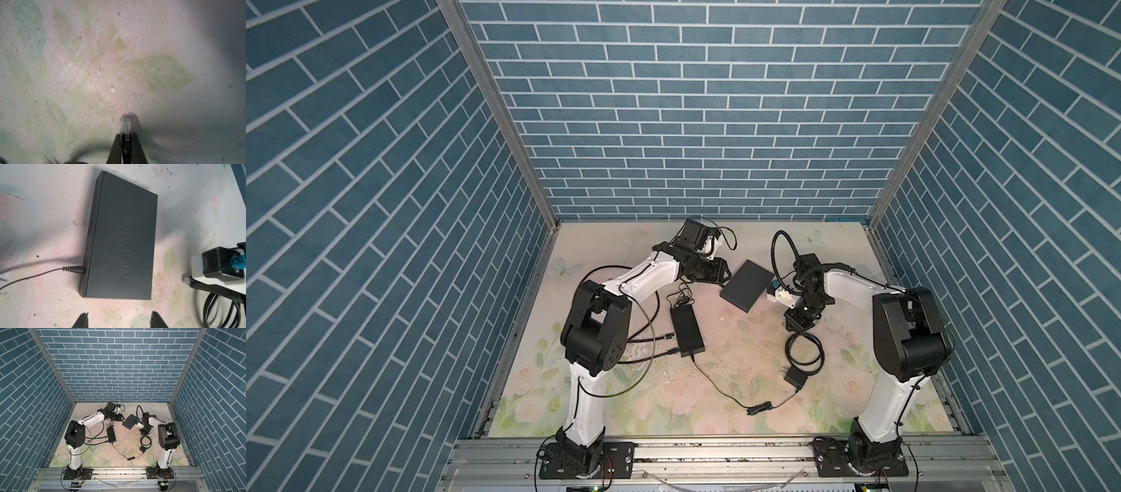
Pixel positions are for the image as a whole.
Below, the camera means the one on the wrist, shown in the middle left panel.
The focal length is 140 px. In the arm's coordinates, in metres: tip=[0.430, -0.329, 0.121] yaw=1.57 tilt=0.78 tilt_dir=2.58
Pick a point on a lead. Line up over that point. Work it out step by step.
Lead: at (73, 269)
Where the gripper would land: (84, 295)
Offset right in the image ≈ -0.012 m
Offset up in the image ≈ 0.027 m
Image right, in the arm's axes = (cos(yaw), sin(yaw)) = (cos(1.57), sin(1.57)) = (0.001, 1.000)
Image up, in the arm's axes = (-sin(yaw), cos(yaw)) = (-1.000, 0.001)
Move = offset right · image right + offset up · image up = -0.012 · (0.001, 1.000) + 0.027 · (-1.000, 0.001) = (-0.027, -0.012) m
New position = tip + move = (0.430, -0.329) + (-0.027, -0.012) = (0.403, -0.341) m
Distance to move = √((-0.027)² + (-0.012)²) = 0.030 m
Lined up before moving (within 0.02 m)? 0.030 ≥ 0.02, so no
